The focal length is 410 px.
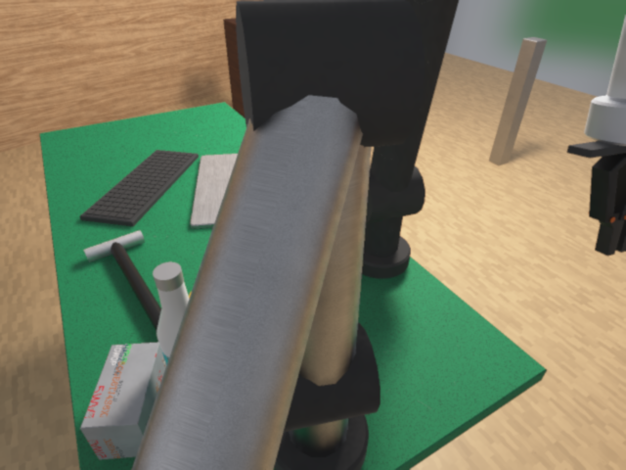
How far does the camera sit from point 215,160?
1166 mm

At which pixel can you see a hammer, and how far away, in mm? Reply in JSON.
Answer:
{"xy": [129, 270], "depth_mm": 766}

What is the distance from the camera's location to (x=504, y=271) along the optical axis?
208.0 centimetres

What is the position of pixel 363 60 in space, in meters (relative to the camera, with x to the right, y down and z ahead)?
(0.029, -0.101, 0.239)

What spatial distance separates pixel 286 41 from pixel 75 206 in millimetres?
938

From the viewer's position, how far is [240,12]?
0.773ft

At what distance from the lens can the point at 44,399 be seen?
58.83 inches

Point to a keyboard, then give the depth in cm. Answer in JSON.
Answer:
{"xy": [140, 189], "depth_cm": 102.1}

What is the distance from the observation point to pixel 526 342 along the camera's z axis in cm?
172.3

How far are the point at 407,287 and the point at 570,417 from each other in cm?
113.9

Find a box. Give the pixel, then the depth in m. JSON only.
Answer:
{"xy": [123, 399], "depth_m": 0.502}

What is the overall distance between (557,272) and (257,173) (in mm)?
2243

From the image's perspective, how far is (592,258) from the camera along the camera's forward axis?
7.109 feet

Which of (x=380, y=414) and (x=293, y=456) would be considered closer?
(x=293, y=456)

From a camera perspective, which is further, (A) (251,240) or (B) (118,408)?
(B) (118,408)

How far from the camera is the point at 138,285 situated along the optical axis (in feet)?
2.41

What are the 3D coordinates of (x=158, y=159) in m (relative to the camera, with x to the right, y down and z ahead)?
(-0.431, -0.212, 1.157)

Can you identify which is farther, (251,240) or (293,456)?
(293,456)

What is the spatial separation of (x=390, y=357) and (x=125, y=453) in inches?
15.17

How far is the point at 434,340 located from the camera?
2.208ft
